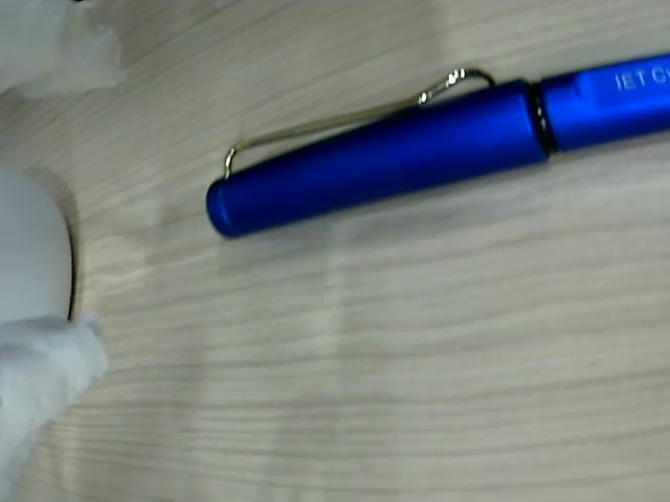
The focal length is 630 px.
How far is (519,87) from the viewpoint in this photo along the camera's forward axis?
0.295 ft

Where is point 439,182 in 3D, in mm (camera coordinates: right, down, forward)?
(12, -13, 98)

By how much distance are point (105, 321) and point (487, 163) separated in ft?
0.326

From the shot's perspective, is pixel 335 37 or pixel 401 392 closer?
pixel 401 392

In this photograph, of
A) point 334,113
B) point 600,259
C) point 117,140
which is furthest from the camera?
point 117,140

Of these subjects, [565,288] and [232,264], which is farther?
[232,264]

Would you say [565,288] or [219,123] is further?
[219,123]

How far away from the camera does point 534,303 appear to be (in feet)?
0.298

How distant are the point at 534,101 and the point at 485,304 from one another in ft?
0.106

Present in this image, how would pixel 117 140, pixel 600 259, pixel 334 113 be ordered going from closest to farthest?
1. pixel 600 259
2. pixel 334 113
3. pixel 117 140

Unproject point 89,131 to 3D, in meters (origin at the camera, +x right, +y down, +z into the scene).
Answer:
(-0.083, -0.040, 0.167)

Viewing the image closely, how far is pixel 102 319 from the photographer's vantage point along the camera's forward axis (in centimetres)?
14.2

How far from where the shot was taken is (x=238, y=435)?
0.363ft

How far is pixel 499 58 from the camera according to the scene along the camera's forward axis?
0.335ft

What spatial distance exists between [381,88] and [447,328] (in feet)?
0.154

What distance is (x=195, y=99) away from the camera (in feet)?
0.462

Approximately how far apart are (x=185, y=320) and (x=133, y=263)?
2.6 centimetres

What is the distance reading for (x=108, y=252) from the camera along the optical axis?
0.146 m

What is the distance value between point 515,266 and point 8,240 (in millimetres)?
119

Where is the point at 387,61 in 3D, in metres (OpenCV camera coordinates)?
(0.005, -0.039, 0.114)

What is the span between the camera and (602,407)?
8.1 cm

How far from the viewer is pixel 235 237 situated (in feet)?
0.391

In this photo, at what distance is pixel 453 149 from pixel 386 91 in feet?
0.079
